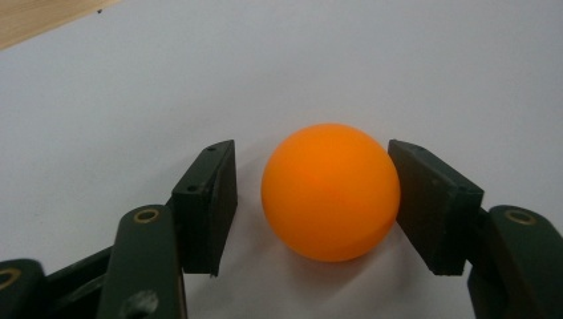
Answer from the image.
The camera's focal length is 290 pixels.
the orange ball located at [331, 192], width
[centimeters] 3.7 cm.
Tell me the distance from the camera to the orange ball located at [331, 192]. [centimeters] 7.3 cm.
